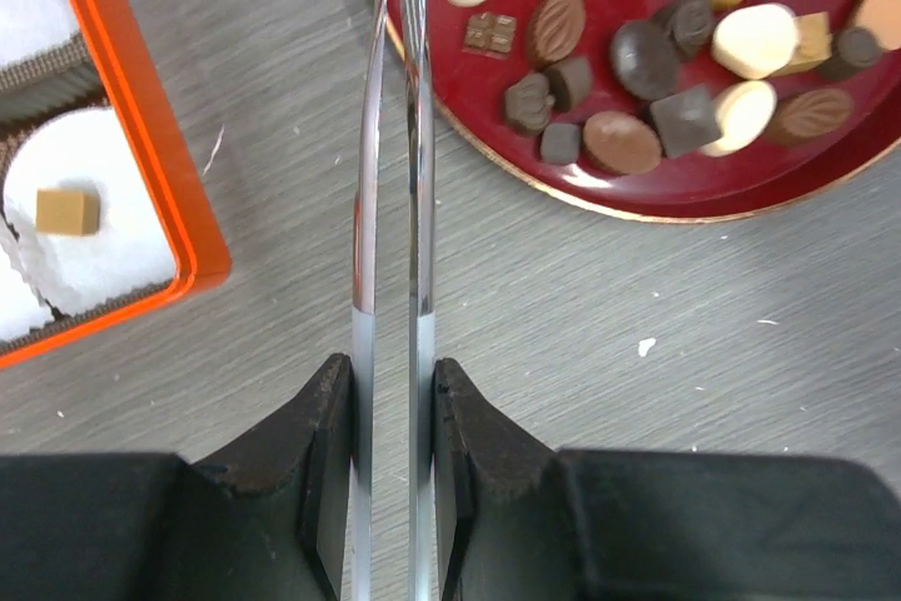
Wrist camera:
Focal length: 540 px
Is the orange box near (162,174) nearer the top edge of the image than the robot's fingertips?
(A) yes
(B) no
A
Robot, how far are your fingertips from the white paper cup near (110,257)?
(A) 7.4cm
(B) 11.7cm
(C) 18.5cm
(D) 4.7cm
C
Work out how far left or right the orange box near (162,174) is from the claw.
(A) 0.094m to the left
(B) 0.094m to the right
A
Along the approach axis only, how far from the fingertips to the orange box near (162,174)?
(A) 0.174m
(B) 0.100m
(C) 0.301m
B
